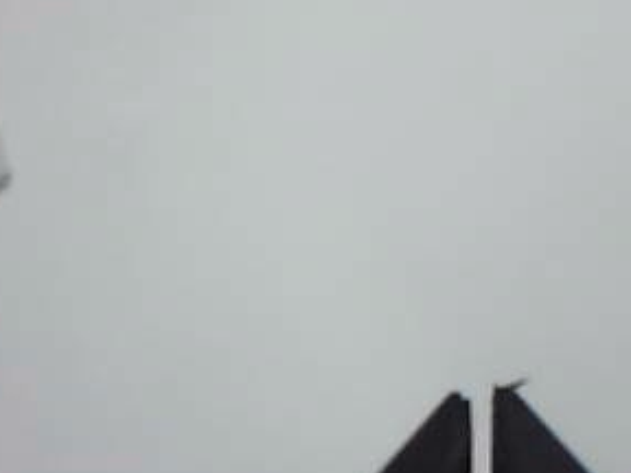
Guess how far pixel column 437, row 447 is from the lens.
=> 10 centimeters from the camera.
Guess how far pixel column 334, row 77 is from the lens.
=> 81 centimeters from the camera.
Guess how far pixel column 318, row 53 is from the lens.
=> 81 centimeters from the camera.
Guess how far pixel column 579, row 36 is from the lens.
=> 73 centimeters from the camera.
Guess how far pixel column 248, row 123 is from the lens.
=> 84 centimeters from the camera.
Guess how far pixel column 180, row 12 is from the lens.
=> 85 centimeters from the camera.
